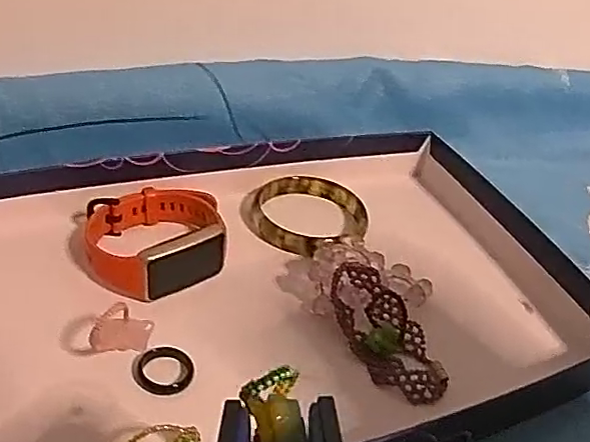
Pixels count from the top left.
Could you estimate how far the orange watch at (x=176, y=264) is from the camera? around 264 millimeters
How wide does the hand have to open to take the orange watch at (x=176, y=264)? around 63 millimeters
